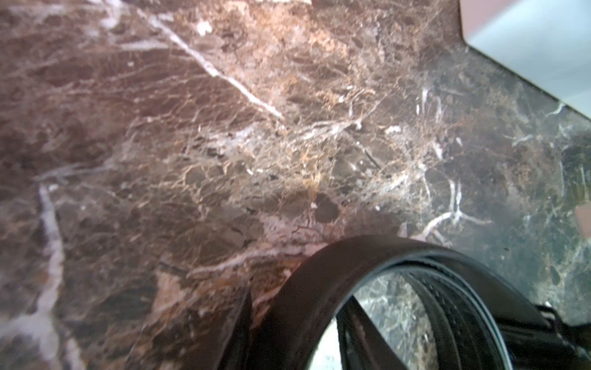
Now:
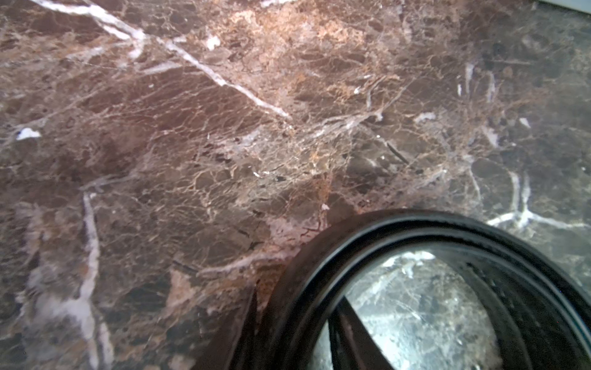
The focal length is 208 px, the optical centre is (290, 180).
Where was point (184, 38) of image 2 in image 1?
[171, 16]
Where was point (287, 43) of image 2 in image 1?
[280, 43]
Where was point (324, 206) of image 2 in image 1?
[313, 205]
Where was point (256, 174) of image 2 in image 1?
[249, 171]
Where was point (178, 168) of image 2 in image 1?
[164, 160]
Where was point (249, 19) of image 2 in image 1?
[243, 10]
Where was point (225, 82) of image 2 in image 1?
[218, 73]
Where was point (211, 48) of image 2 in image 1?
[201, 33]
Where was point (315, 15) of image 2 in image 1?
[306, 21]
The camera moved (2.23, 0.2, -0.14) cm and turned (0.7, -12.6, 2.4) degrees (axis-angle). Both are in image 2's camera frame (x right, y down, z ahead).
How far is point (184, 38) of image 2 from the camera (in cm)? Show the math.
Same point in image 1: (171, 16)
Lens distortion: small, but non-square pixels can throw off triangulation
Depth by eye ≈ 12.2 cm
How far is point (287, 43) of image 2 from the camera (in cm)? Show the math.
Same point in image 1: (280, 43)
Lens distortion: small, but non-square pixels can throw off triangulation
Depth by eye ≈ 13.0 cm
